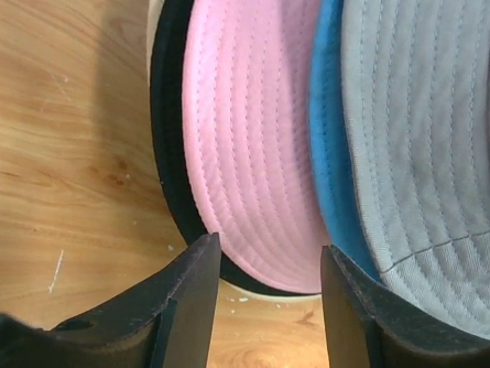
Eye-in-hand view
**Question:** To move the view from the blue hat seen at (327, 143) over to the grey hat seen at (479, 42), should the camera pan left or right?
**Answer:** right

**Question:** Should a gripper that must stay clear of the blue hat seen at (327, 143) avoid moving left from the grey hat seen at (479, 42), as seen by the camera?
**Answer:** yes

